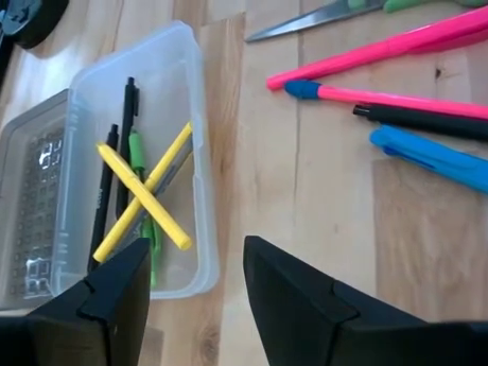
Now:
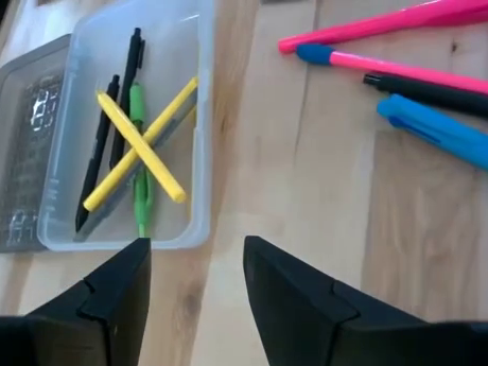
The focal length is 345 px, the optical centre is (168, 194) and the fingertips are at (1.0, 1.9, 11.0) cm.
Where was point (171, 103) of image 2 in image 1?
[169, 149]
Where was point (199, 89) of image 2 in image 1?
[194, 134]
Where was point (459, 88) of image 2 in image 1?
[448, 114]
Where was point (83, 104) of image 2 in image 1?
[84, 156]
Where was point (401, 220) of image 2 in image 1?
[409, 249]
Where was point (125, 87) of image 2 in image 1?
[124, 136]
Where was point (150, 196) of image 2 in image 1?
[157, 244]
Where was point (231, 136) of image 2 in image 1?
[230, 176]
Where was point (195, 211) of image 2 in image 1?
[202, 256]
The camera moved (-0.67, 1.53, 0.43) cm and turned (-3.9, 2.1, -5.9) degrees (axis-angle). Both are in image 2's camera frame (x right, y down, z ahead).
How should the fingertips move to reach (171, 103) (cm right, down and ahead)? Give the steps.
Match in image 1: (169, 149)
Lens distortion: small
With the camera's turn undone = (169, 149) rotated by (3.9, -2.1, 5.9) degrees = (162, 125)
Disparity in y = 125 - 103 = 22 px
Pixels from centre = 125 - 194 = -69 px
Depth = (focal length · move down - pixels from centre · move ahead) / disparity = (345 · 1.53 - (-69) · 0.43) / 22 = (527.85 - (-29.67)) / 22 = 557.52 / 22 = 25.3 cm
Right of the camera = (x - centre x) · depth / focal length = (171 - 168) · 25.3 / 345 = 0.2 cm
Down from the camera = (y - centre y) · depth / focal length = (103 - 194) · 25.3 / 345 = -6.7 cm
Offset = (right, down, depth) - fingertips = (0.2, -6.7, 25.3) - (1.0, 1.9, 11.0) = (-0.8, -8.6, 14.3) cm
Between the fingers? no
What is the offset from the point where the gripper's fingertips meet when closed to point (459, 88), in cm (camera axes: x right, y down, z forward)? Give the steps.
Match in image 1: (448, 114)
Lens distortion: small
With the camera's turn undone = (448, 114) rotated by (3.9, -2.1, 5.9) degrees = (439, 120)
Disparity in y = 120 - 88 = 32 px
Pixels from centre = 120 - 194 = -74 px
Depth = (focal length · move down - pixels from centre · move ahead) / disparity = (345 · 1.53 - (-74) · 0.43) / 32 = (527.85 - (-31.82)) / 32 = 559.67 / 32 = 17.5 cm
Right of the camera ≈ 15.0 cm
Down from the camera ≈ -5.5 cm
Offset = (right, down, depth) - fingertips = (15.0, -5.5, 17.5) - (1.0, 1.9, 11.0) = (14.0, -7.4, 6.5) cm
Between the fingers? no
